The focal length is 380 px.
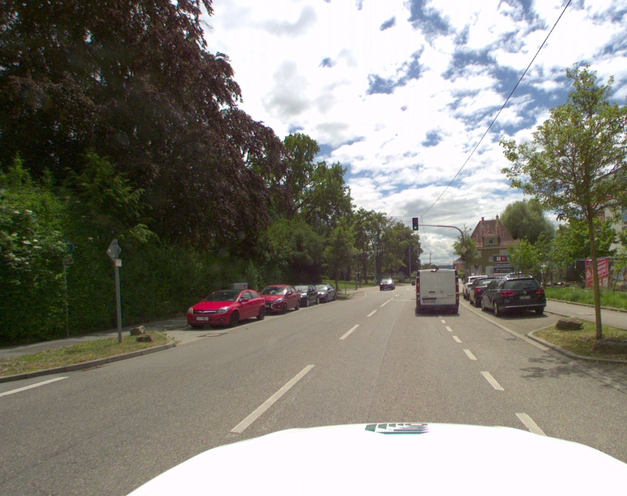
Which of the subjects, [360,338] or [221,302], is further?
[221,302]

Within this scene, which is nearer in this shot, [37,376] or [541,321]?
[37,376]

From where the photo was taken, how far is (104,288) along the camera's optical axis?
15459 mm

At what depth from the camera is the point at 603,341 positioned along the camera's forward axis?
6.01 metres

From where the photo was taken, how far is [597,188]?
7791mm

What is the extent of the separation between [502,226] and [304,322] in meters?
67.0

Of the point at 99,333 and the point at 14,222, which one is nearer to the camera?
the point at 14,222

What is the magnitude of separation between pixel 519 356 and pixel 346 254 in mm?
29426

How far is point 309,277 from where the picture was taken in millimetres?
39065

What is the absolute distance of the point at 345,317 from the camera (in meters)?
15.4

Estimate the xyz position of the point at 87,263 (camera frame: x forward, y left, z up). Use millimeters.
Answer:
(15026, 7437, -579)

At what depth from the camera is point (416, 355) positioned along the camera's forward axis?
7.29 m

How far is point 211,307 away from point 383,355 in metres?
9.18

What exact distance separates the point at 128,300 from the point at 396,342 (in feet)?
38.6

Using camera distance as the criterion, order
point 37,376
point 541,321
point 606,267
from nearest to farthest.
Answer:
point 37,376 → point 541,321 → point 606,267

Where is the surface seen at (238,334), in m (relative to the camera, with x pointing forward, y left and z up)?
(12.57, 2.20, -2.69)

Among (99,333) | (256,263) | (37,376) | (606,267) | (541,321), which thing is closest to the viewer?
(37,376)

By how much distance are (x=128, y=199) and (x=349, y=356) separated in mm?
12333

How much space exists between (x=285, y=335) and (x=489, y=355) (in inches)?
235

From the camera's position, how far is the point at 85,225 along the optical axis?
15895mm

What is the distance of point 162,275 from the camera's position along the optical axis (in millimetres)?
18718

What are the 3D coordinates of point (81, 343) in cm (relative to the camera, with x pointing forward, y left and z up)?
(1173, 605, -259)

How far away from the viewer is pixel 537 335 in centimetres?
829
